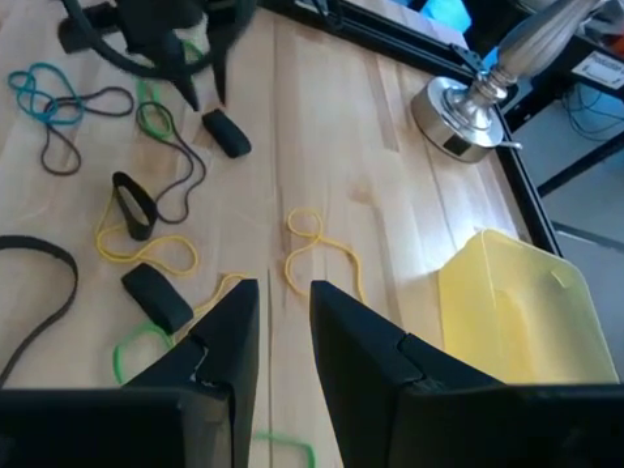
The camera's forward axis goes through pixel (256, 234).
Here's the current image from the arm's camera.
**Measured from the gripper fingertips, where does the black strip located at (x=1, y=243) sit? Use m and the camera axes x right, y down, z forward, and give x, y, z.**
(-0.179, -0.010, 0.175)

